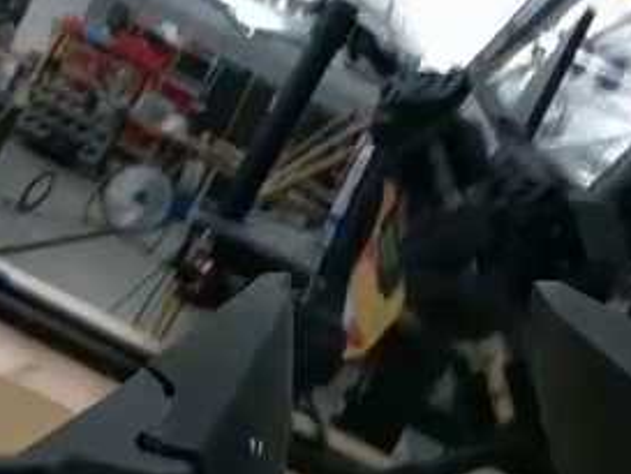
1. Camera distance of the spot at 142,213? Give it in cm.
391.3 centimetres.
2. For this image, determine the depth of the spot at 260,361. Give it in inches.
3.2 inches.
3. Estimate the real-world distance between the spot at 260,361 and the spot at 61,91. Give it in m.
4.509 metres.
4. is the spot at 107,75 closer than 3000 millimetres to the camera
No.
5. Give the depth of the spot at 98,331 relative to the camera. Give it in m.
0.679 metres.
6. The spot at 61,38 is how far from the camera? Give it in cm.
429.4 centimetres.
